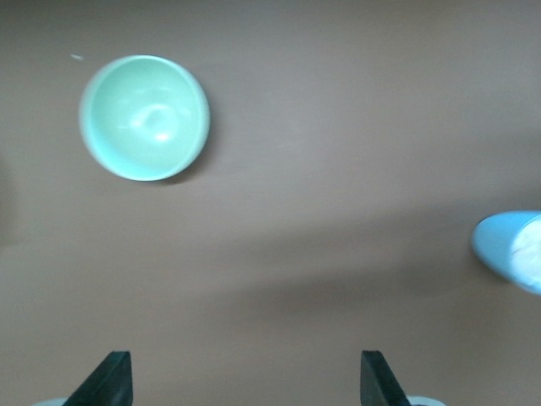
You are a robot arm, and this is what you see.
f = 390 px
**Please determine how far apart the spot at pixel 55,53 and the spot at pixel 229,365 are. Measure in millimetres.**
449 millimetres.

**Please determine how far apart the spot at pixel 59,201 and the spot at pixel 460,38 are. Measure in millimetres.**
531 millimetres.

**Please determine how far apart the spot at pixel 420,236 and the spot at pixel 422,176 are. Measure in millimetres.**
74 millimetres.

**what is distance of the spot at pixel 59,201 to the camera
Measure in millimetres.**
495 millimetres.

